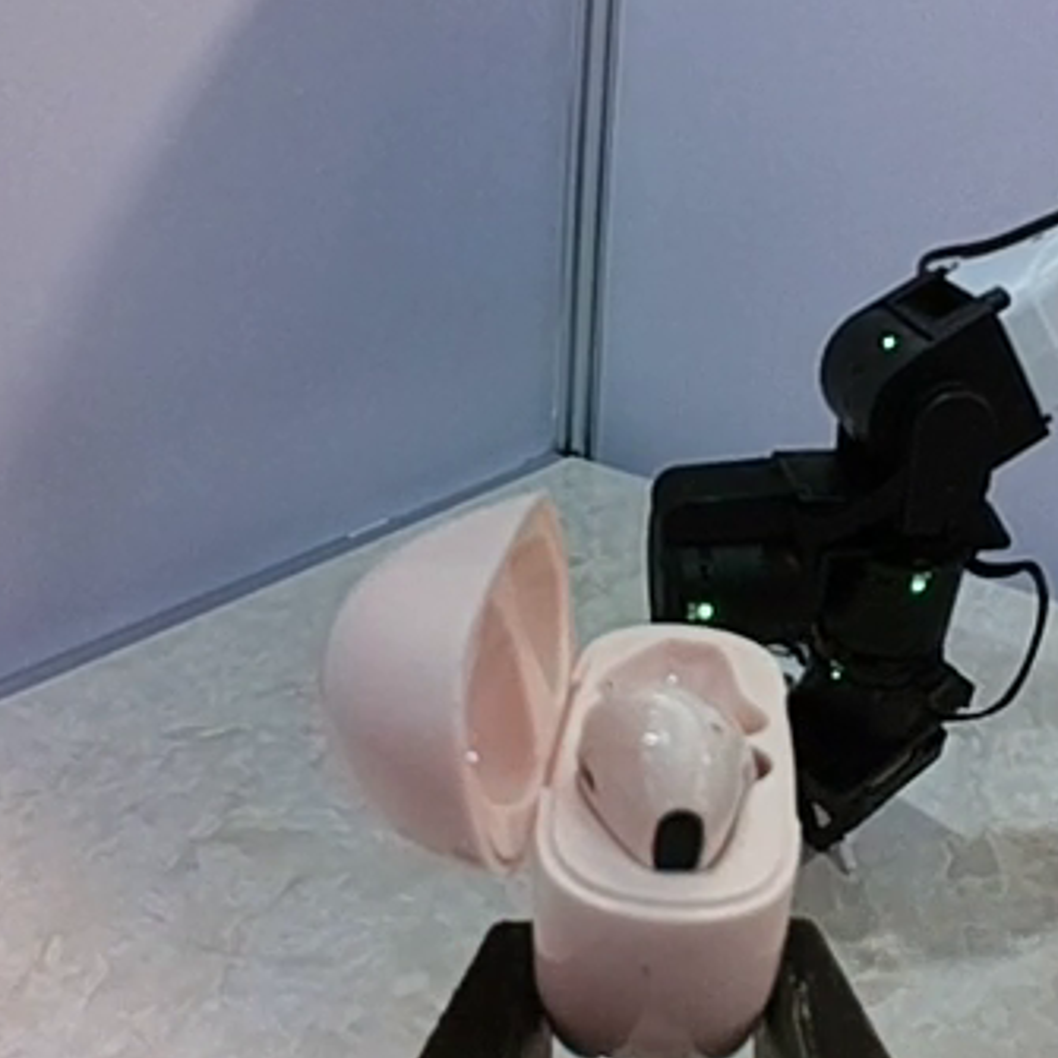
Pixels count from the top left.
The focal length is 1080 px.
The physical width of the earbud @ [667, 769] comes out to 1.3 centimeters.
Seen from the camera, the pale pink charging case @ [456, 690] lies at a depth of 7.3 centimeters.
